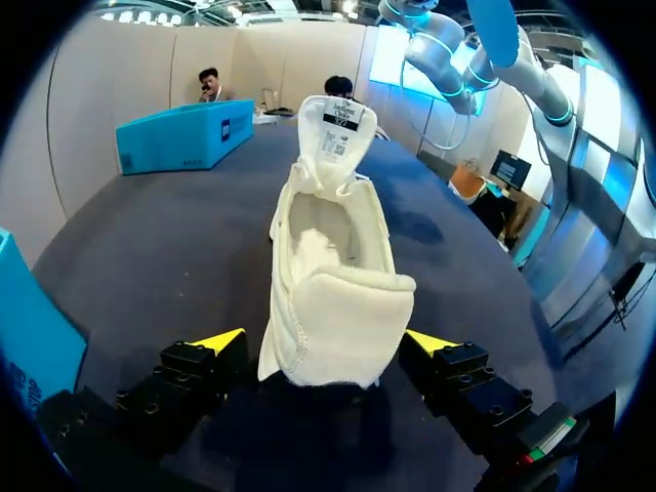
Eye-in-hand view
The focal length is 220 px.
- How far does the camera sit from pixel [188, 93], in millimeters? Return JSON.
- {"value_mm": 1527}
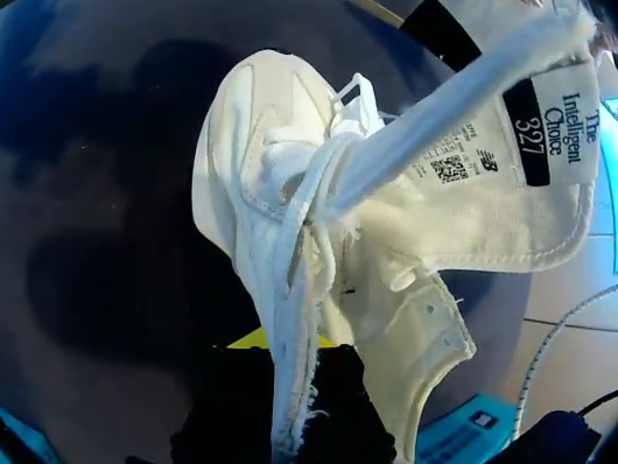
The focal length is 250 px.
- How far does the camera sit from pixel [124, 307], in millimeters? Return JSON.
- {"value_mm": 142}
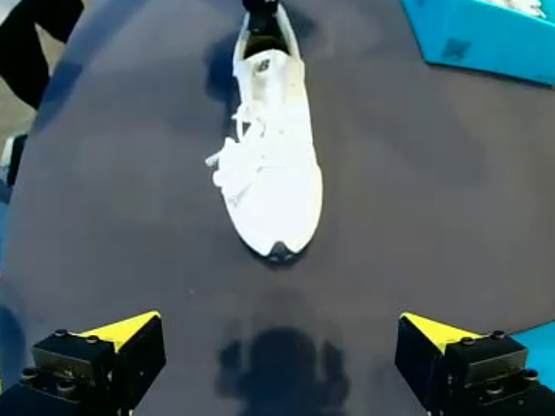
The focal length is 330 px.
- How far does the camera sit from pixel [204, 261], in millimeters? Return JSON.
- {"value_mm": 353}
